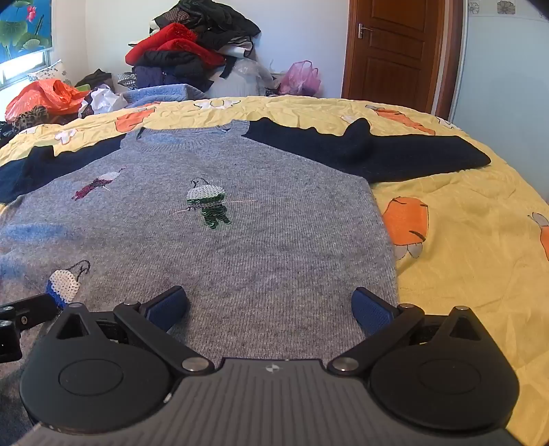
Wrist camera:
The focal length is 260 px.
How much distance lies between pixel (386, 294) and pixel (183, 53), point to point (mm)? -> 1703
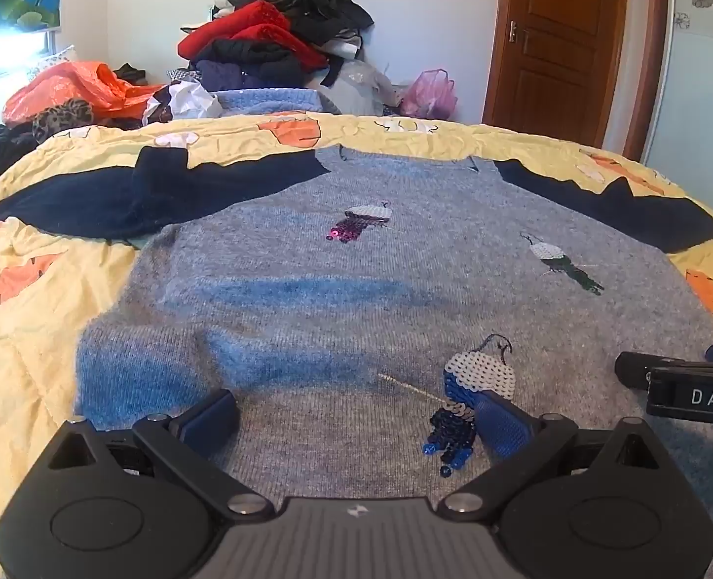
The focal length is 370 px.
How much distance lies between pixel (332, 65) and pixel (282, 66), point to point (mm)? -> 352
